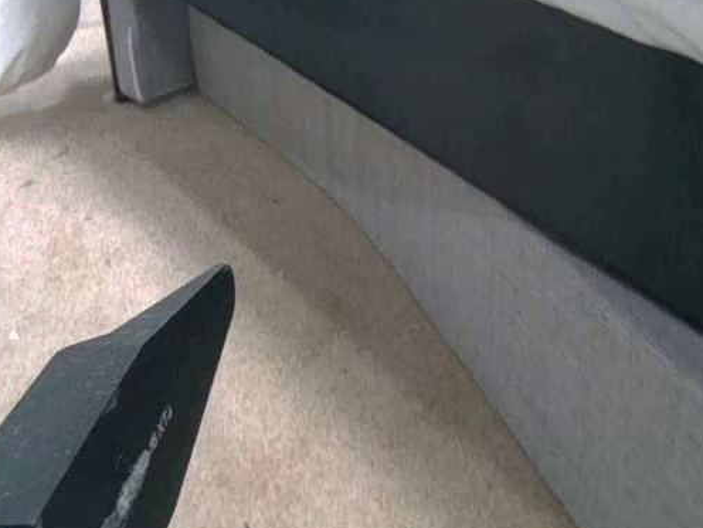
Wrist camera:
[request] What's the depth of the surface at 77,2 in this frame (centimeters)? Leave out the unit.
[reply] 103.7
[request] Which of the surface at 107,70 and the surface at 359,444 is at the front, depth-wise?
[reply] surface at 359,444
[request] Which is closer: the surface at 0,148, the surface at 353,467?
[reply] surface at 353,467
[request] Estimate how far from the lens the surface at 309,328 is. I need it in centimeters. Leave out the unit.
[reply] 73.1
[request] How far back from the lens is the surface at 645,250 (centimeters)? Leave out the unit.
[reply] 42.1
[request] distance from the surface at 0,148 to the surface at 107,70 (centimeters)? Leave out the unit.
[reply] 22.1
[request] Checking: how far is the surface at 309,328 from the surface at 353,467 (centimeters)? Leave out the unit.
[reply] 15.6
